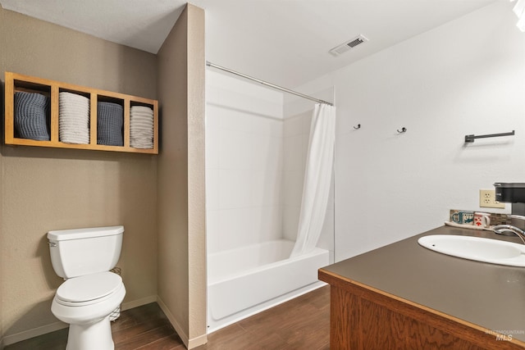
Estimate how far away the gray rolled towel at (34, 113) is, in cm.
154.0
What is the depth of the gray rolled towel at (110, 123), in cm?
180.3
